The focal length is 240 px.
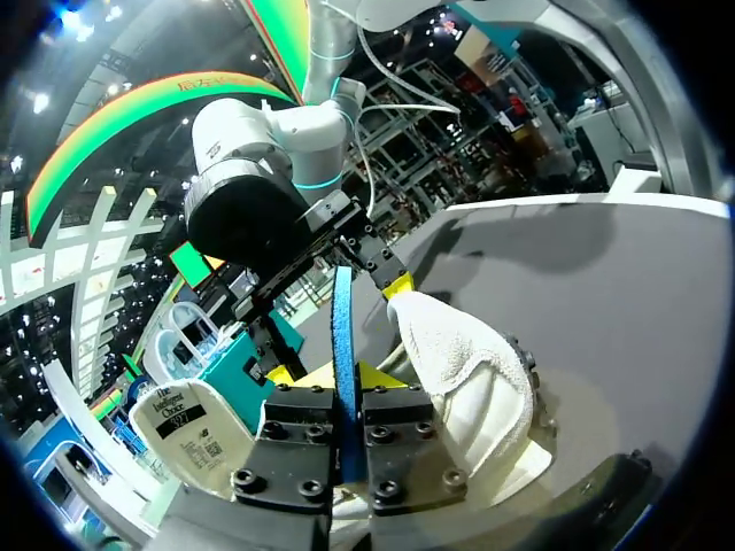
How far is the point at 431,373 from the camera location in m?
0.080

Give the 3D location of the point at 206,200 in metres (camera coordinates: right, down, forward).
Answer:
(-0.086, -0.042, 0.113)

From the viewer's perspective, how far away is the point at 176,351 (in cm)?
423.9

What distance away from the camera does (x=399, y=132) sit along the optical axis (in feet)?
6.485

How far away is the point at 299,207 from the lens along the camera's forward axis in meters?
0.168

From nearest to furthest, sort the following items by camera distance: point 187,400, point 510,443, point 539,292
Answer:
point 510,443 < point 187,400 < point 539,292

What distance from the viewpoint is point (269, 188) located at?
13.6 cm

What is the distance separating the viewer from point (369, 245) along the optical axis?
0.157 m

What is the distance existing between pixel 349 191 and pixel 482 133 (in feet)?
5.145

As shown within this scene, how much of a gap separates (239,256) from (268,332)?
0.061 meters

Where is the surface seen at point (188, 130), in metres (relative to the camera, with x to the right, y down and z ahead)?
(-3.436, -2.917, 3.345)

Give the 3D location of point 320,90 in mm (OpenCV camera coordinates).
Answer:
(-88, -424, 435)

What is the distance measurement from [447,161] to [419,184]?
367 mm

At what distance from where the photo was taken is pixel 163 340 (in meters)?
3.909

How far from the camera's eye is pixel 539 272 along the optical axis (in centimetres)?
21.1

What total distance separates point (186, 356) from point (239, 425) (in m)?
5.980

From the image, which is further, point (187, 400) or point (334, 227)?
point (334, 227)

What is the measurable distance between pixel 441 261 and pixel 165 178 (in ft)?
20.071

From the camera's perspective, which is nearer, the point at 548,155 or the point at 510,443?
the point at 510,443

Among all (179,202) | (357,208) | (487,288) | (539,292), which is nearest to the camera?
(357,208)

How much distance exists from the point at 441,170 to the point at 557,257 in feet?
7.308

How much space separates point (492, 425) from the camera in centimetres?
6.6

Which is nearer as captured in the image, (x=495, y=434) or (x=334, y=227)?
(x=495, y=434)
